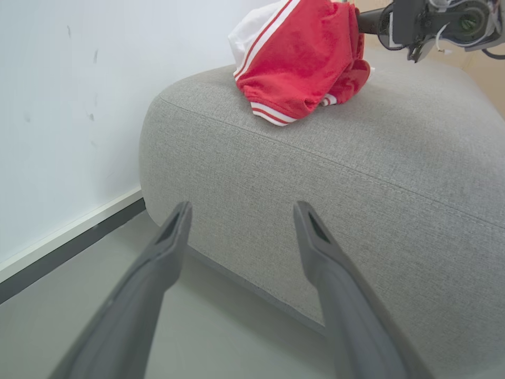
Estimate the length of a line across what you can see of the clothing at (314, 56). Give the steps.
Actual span ≈ 15.8 cm
Endpoints: (234, 72), (363, 47)
Span in pixels = √((363 − 234)² + (72 − 47)²) = 131 px
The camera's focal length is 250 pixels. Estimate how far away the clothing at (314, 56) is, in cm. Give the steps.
Distance = focal length × actual span ÷ span in pixels = 250 × 15.8 ÷ 131 = 30.2 cm
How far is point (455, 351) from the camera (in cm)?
26.1
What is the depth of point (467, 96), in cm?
40.4
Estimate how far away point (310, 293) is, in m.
0.328
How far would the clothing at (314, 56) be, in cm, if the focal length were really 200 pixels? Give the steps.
Distance = focal length × actual span ÷ span in pixels = 200 × 15.8 ÷ 131 = 24.1 cm
